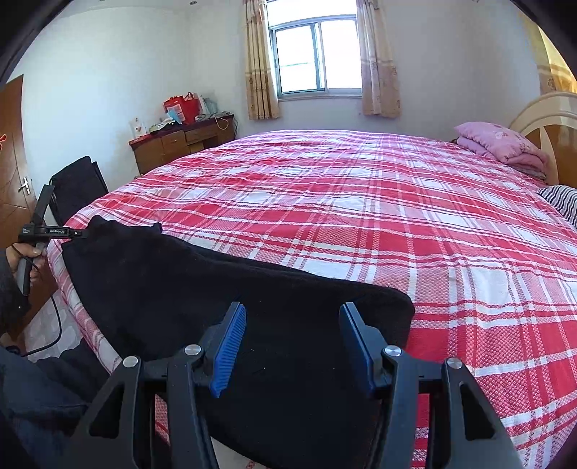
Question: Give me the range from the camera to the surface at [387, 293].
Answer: 5.7 in.

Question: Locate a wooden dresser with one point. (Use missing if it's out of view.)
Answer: [184, 144]

